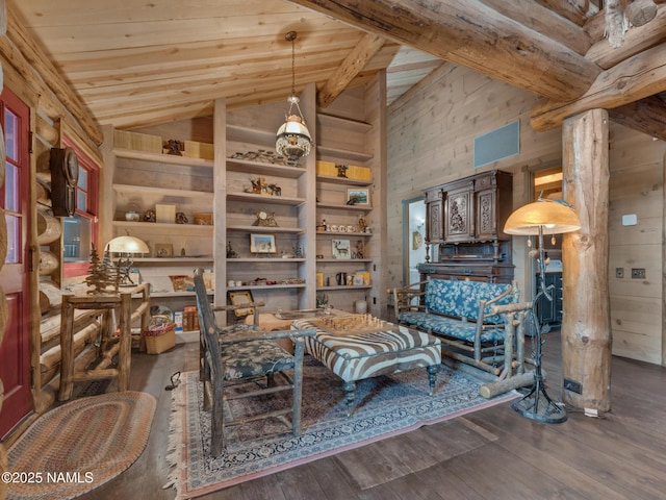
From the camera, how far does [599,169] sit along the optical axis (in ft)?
6.97

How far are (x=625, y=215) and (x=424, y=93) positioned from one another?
13.3 ft

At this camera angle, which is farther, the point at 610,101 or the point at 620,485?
the point at 610,101

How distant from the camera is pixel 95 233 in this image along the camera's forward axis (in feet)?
11.9

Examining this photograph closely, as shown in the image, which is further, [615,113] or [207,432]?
[615,113]

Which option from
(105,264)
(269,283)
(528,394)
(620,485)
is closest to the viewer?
(620,485)

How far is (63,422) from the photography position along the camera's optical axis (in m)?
1.96

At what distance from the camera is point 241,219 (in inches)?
169

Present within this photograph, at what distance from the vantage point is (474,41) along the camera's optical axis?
167cm

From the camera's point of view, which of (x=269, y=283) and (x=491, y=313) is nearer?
(x=491, y=313)

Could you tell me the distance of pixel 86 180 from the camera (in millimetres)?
3502

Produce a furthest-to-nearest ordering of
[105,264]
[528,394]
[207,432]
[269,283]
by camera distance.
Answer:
[269,283]
[105,264]
[528,394]
[207,432]

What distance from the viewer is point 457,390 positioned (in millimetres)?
2475

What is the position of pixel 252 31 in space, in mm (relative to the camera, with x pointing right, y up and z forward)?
(-708, 1913, 2740)

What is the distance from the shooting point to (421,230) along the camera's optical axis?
812cm

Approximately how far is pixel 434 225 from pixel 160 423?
4.61 meters

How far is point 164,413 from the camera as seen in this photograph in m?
2.12

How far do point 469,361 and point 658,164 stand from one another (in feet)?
9.22

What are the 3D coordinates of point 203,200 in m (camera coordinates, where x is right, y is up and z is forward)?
(-1.74, 0.66, 4.19)

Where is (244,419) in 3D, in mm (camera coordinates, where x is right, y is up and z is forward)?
(-487, -926, 1711)

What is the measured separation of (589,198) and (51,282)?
4187 millimetres

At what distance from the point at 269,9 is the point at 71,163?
201cm

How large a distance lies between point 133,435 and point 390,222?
5.99m
